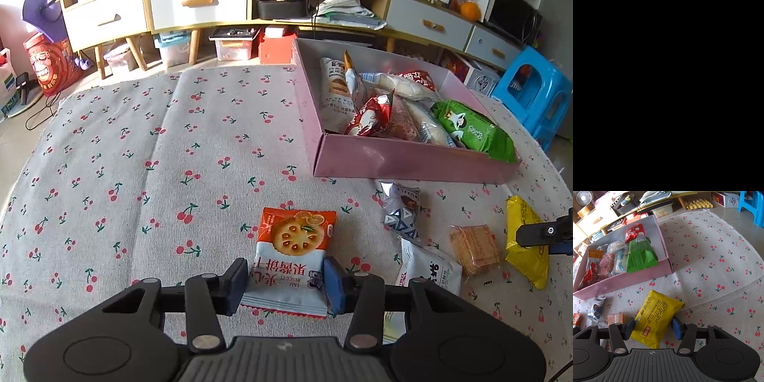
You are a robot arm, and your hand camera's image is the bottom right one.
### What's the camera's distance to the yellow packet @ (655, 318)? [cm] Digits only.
12.8

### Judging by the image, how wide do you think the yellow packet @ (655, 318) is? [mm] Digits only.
42

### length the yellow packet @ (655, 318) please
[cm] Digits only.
6.7

